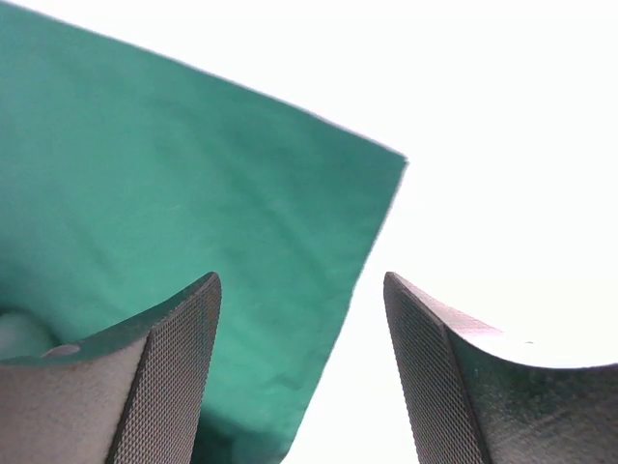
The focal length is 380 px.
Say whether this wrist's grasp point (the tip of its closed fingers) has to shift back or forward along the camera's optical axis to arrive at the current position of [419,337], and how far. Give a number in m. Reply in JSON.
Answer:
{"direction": "back", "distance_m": 0.045}

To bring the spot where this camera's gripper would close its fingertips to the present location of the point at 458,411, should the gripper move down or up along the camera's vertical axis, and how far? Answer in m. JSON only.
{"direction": "down", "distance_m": 0.018}

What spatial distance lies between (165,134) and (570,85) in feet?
0.65

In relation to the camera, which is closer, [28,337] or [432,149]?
[432,149]

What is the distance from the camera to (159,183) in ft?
0.72

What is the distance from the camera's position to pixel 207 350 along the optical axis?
0.415 ft

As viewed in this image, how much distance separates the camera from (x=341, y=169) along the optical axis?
191 mm

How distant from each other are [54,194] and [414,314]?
0.24 m

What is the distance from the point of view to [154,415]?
0.08 metres

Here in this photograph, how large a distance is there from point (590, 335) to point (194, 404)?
19.9 centimetres

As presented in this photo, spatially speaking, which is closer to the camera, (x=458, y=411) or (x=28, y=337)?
(x=458, y=411)

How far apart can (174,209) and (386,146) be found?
0.13 metres

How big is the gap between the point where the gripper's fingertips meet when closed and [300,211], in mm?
63

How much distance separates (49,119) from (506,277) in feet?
0.90

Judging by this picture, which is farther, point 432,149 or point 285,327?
point 285,327

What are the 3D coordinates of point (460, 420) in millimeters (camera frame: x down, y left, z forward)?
(40, -33, 77)

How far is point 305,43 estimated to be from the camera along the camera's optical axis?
0.17 metres

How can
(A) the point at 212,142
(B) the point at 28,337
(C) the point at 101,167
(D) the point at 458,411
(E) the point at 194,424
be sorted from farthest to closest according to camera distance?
(B) the point at 28,337, (C) the point at 101,167, (A) the point at 212,142, (E) the point at 194,424, (D) the point at 458,411

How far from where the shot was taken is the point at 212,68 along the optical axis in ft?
0.62

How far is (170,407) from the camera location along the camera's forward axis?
0.09m

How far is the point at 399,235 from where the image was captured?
19.7 cm

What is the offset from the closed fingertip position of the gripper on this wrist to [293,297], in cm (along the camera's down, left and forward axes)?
(2.0, 0.6, 7.4)

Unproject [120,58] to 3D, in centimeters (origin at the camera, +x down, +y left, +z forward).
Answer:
(-9.2, 9.8, 19.7)

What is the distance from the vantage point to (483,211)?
0.18 meters

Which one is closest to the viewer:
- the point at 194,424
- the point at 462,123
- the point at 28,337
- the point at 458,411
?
the point at 458,411

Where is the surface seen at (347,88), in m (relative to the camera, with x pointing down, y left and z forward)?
(-0.067, -0.020, 0.178)
